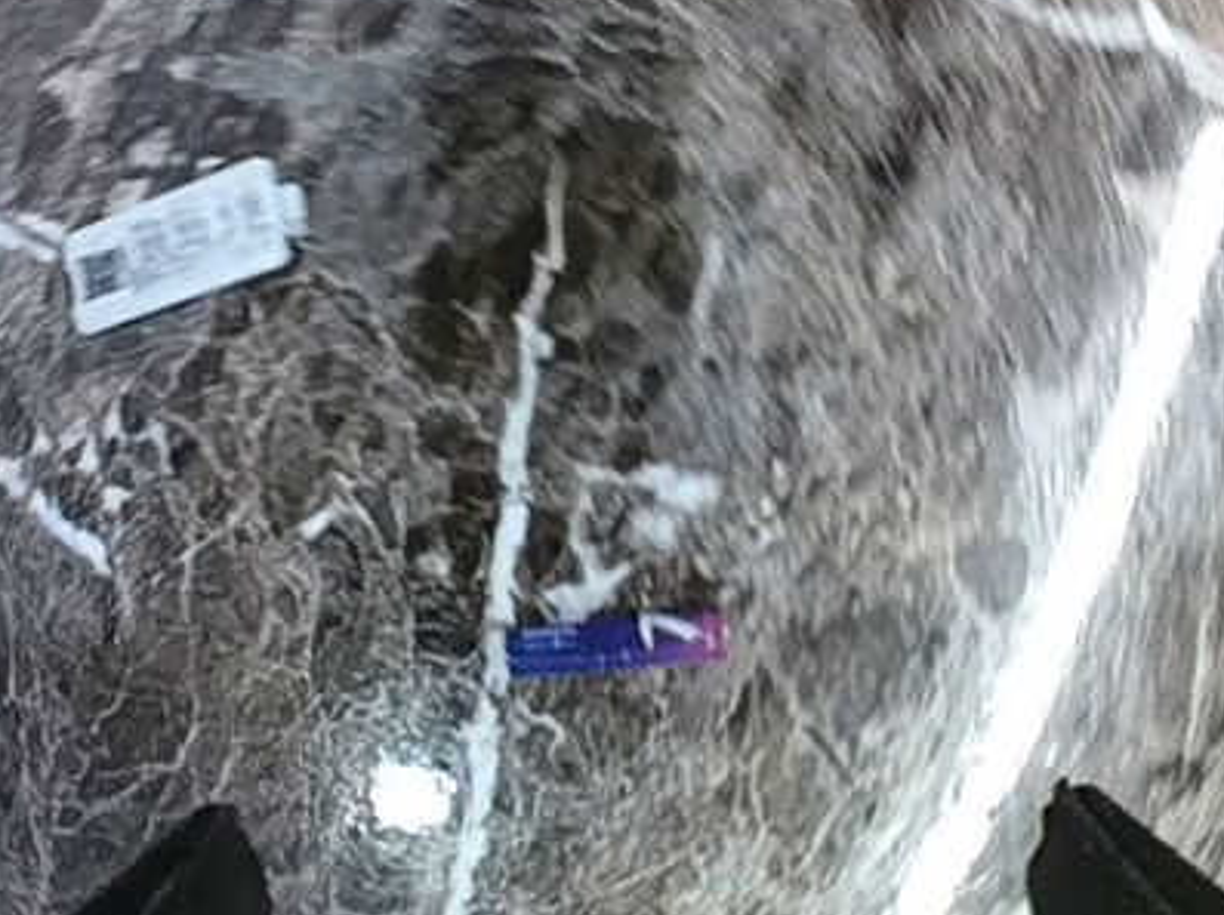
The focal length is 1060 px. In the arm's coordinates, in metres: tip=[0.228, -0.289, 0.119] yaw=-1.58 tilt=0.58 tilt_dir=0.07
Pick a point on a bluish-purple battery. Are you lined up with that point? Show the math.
Bluish-purple battery: at (658, 639)
Going straight down, the gripper lands at: (675, 665)
Error right in the picture ≈ -0.003 m
Error up in the picture ≈ 0.006 m
Picture right, in the arm's axes = (cos(yaw), sin(yaw)) = (cos(-1.58), sin(-1.58)) = (-0.009, -1.000)
Picture up, in the arm's axes = (-sin(yaw), cos(yaw)) = (1.000, -0.009)
Move = error right × picture right + error up × picture up = -0.003 × (-0.009, -1.000) + 0.006 × (1.000, -0.009) = (0.006, 0.003) m
New position = tip + move = (0.228, -0.289) + (0.006, 0.003) = (0.234, -0.286) m
Distance to move = √(0.006² + 0.003²) = 0.007 m
Lined up (within 0.02 m)? 0.007 < 0.02, so yes
